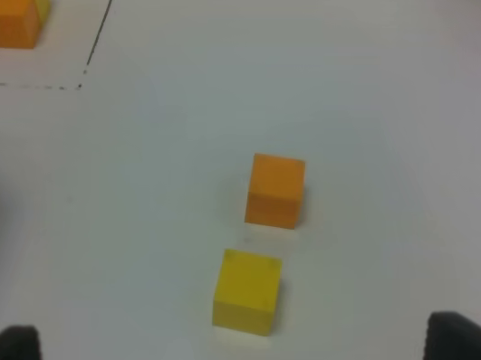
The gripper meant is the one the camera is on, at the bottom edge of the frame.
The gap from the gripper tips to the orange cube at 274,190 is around 0.302 m.
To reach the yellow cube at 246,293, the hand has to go right.
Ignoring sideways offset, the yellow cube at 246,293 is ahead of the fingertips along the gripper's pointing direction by 0.211 m.
